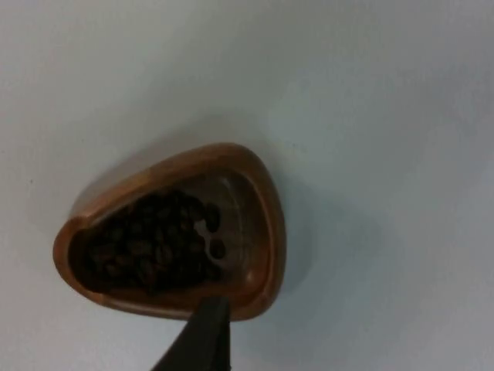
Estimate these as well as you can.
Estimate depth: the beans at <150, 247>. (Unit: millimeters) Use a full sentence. The camera is separated from the beans at <150, 247> by 203mm.
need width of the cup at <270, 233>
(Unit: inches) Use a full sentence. The breadth of the cup at <270, 233> is about 3.7in.
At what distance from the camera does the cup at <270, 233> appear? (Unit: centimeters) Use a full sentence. Relative to the camera, the cup at <270, 233> sits at a depth of 20.2cm.
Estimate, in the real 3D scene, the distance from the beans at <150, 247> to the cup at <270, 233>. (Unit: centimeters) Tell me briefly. Straight-line distance, the beans at <150, 247> to the cup at <270, 233>: 5.2cm.
